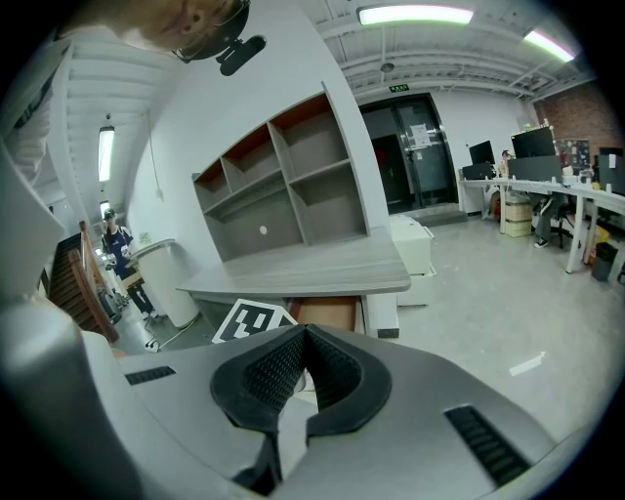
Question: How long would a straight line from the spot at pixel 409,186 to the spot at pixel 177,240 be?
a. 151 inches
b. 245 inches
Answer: a. 151 inches

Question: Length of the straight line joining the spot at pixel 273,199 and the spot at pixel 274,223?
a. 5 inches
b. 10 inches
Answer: a. 5 inches

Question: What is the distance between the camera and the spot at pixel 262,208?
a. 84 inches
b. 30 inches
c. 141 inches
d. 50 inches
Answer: b. 30 inches

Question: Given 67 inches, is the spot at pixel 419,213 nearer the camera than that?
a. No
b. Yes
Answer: a. No

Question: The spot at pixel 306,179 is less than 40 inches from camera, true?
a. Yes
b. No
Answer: a. Yes

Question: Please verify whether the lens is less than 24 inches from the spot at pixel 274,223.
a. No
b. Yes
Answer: a. No

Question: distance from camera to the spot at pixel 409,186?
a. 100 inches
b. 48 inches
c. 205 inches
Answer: a. 100 inches

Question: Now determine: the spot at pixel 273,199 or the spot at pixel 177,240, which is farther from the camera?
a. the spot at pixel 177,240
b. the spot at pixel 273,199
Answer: a. the spot at pixel 177,240

